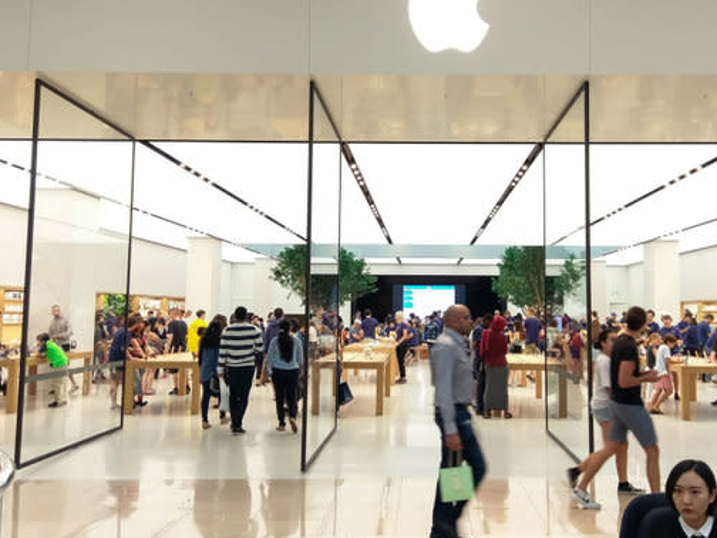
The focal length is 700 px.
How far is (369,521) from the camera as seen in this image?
537 centimetres

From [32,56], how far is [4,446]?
4.29 metres

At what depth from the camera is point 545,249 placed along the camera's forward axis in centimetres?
976

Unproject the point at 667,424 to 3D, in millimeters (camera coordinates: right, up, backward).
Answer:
(4495, -2258, -9971)

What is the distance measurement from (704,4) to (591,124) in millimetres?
1970

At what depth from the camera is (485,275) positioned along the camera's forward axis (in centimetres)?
3566

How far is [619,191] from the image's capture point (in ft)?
46.7

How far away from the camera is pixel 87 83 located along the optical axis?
7.01 m

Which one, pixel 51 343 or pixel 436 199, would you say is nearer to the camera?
pixel 51 343

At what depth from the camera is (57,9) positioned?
6.73 meters

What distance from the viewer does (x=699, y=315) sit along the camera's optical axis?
85.1ft

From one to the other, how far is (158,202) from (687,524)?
1723 cm

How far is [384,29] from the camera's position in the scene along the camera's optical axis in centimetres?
652

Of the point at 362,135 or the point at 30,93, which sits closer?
the point at 30,93

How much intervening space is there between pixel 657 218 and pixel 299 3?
15.0 meters

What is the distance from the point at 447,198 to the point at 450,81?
9938mm

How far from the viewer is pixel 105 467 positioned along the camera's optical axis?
725 cm

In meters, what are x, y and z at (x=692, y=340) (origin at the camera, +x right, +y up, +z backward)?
(7.76, -1.67, -15.86)

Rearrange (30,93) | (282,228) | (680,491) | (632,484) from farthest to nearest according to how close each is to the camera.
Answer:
(282,228)
(30,93)
(632,484)
(680,491)

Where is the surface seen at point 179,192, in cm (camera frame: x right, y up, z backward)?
(-413, 179, -1653)

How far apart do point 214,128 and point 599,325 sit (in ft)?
16.8

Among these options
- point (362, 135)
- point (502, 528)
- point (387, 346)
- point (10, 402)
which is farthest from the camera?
point (387, 346)
